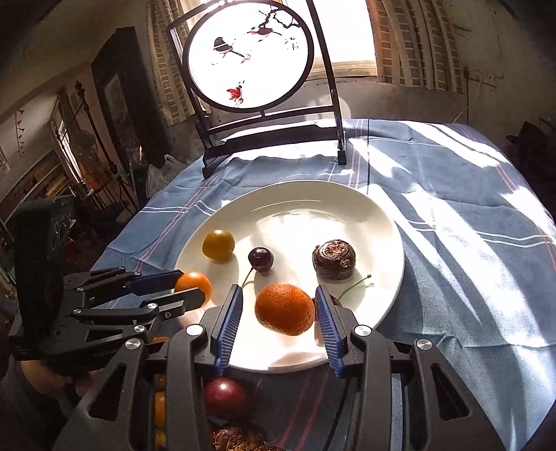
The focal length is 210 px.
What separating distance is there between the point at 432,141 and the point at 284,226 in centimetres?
45.7

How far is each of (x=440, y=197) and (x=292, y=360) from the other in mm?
311

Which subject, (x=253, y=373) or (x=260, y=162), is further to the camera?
(x=260, y=162)

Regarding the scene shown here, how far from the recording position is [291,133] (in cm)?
46.4

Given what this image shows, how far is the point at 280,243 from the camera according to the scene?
0.877 ft

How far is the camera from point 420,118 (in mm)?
784

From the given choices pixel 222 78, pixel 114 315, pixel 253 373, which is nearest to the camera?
pixel 114 315

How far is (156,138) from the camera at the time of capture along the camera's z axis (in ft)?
4.39

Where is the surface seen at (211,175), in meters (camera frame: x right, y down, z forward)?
(-0.182, -0.165, 0.539)

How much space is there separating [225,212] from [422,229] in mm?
277

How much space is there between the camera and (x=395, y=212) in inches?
10.29

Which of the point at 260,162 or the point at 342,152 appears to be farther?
the point at 260,162

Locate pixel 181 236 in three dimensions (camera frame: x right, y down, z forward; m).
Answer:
(-0.159, 0.000, 0.323)

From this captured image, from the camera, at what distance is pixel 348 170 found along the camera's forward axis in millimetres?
376

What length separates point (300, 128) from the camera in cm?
45.3

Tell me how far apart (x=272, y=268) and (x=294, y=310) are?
11.5 cm

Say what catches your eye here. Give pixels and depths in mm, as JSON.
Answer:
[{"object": "dark red fruit", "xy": [224, 397], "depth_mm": 119}]

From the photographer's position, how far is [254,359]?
6.07 inches
